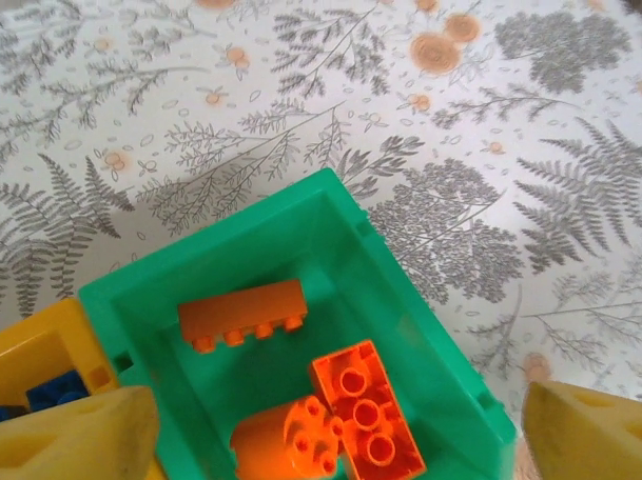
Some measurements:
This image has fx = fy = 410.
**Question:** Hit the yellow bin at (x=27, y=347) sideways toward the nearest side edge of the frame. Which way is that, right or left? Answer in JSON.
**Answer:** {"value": "left"}

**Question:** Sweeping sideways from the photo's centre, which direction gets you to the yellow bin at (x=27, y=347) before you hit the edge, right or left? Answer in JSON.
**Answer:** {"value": "left"}

